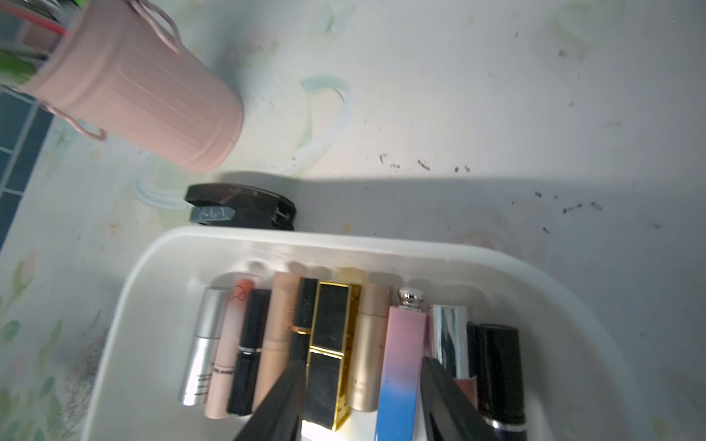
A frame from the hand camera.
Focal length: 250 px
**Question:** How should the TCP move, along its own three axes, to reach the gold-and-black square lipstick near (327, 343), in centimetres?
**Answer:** 1.6 cm to the left, 2.7 cm down, 3.3 cm forward

